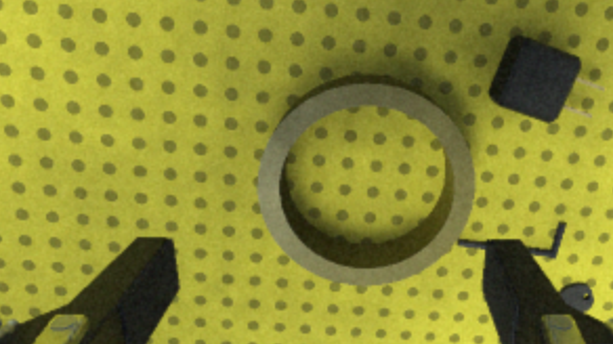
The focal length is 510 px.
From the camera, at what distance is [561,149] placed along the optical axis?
0.748ft

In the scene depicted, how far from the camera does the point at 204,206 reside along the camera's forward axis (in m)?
0.255

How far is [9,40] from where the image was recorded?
0.776 ft

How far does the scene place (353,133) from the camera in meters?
0.235

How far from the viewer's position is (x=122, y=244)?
26.6 cm

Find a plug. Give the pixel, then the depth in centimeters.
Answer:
(536,80), 19.6 centimeters

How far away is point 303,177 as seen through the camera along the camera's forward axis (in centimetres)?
24.5

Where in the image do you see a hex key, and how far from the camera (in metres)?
(536, 250), 0.243 metres

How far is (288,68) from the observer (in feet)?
0.749
